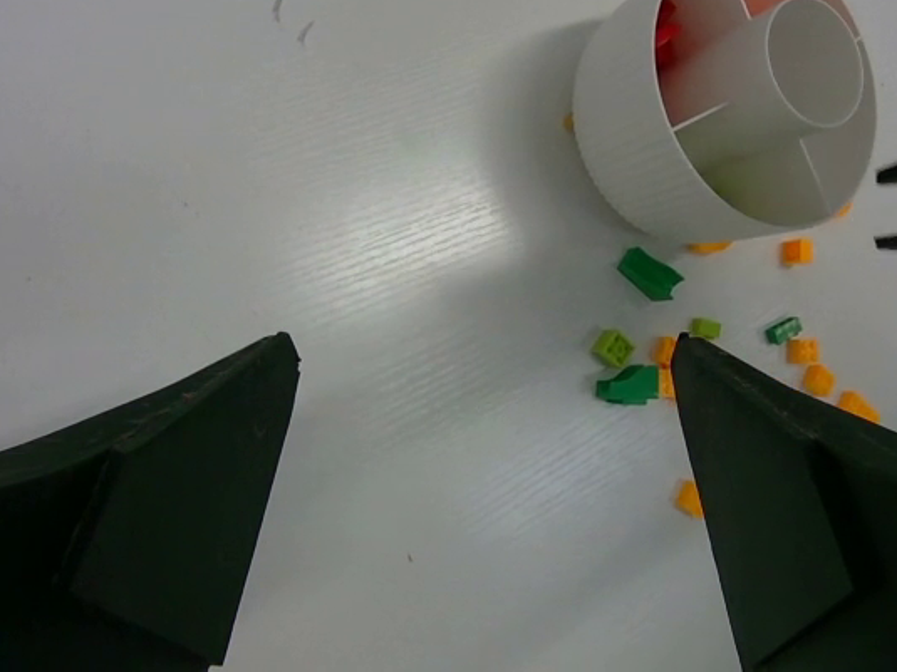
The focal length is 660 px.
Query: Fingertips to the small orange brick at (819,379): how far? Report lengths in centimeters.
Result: 35.7
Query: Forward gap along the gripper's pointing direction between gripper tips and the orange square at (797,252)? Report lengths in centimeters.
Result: 20.3
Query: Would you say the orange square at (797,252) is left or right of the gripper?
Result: right
